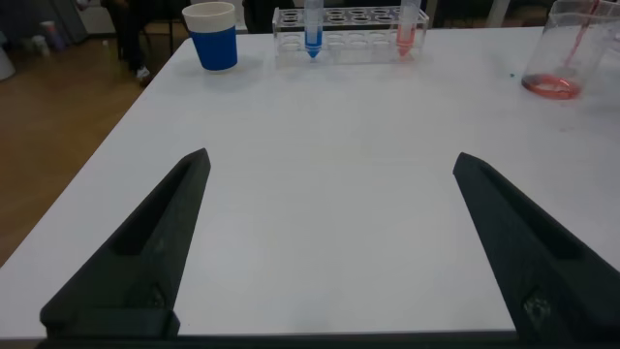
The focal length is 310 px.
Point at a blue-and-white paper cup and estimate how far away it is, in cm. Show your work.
Location: (220, 56)
Endpoints: (192, 39), (234, 35)
Size in pixels = sqrt((234 - 192)**2 + (39 - 35)**2) = 42 px
Actual size ~ 6.3 cm
Distance from the camera = focal length * actual size / size in pixels = 310 * 6.3 / 42 = 46.5 cm
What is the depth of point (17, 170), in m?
1.459
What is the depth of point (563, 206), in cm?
28.5
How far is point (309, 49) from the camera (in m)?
0.498
